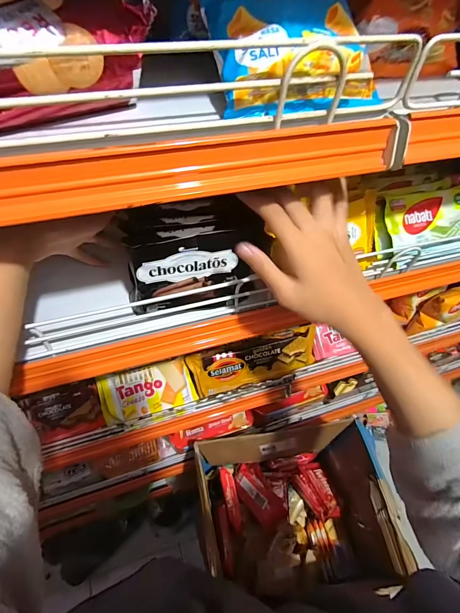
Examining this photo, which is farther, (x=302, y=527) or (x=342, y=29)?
(x=302, y=527)

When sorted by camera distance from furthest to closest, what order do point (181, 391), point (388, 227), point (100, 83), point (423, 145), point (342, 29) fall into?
1. point (181, 391)
2. point (388, 227)
3. point (423, 145)
4. point (342, 29)
5. point (100, 83)

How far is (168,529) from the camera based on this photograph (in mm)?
1058

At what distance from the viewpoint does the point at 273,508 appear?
68.6cm

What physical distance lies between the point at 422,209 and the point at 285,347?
28.7 cm

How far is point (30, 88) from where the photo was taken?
17.4 centimetres

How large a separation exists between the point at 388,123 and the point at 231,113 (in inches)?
4.79

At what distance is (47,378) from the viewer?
1.090 feet

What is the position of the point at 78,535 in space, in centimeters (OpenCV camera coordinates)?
(-46.3, 69.9, 98.6)

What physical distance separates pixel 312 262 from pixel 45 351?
27.3 centimetres

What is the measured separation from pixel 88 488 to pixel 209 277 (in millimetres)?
606

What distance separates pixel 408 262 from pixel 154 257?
0.317m

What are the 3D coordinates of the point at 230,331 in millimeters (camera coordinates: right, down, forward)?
(0, 30, 384)

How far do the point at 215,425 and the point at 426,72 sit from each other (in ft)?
2.226

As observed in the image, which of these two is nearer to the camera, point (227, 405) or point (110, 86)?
point (110, 86)

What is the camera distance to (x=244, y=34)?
0.202 meters

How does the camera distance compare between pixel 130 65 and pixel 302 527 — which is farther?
pixel 302 527

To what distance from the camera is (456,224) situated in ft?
1.410

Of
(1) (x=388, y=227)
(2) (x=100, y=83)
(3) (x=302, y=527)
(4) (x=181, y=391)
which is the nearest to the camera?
(2) (x=100, y=83)

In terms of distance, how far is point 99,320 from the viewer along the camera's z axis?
0.343m

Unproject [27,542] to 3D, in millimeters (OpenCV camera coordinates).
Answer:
(-128, 150, 205)

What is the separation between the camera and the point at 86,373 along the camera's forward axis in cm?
35.4

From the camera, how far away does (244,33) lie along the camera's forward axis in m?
0.202
